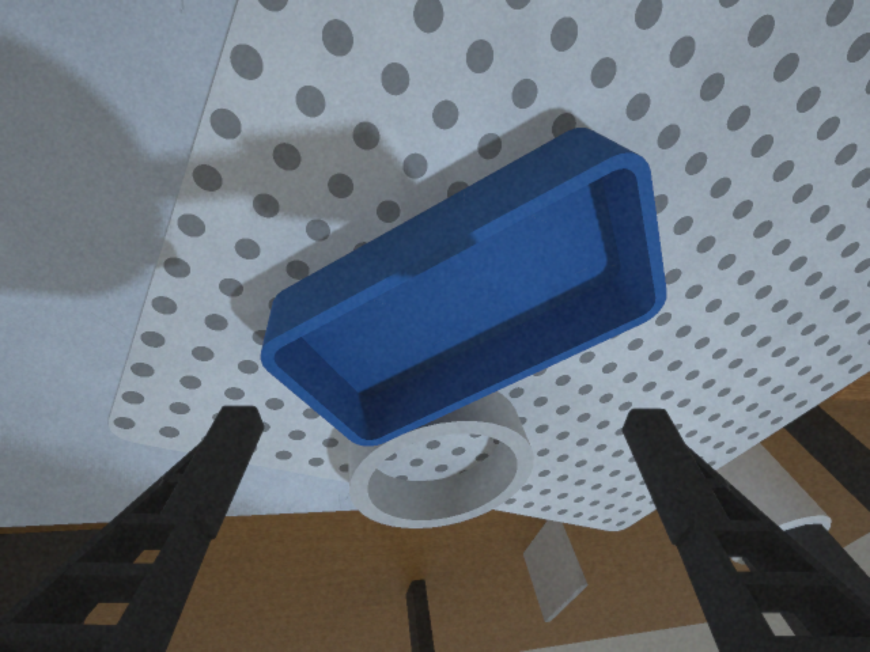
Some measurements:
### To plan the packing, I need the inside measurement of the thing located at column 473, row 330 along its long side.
124 mm

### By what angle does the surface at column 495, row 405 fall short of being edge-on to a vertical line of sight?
0°

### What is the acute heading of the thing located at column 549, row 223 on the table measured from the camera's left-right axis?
27°

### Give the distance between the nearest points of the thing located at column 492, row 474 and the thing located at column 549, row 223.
5 mm

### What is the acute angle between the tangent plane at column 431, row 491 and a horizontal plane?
90°

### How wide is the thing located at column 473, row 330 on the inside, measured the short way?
60 mm

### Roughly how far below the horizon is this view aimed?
50°

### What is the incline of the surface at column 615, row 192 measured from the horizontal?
90°

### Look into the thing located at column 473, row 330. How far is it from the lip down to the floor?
24 mm

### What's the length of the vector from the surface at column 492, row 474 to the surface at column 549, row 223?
149 mm

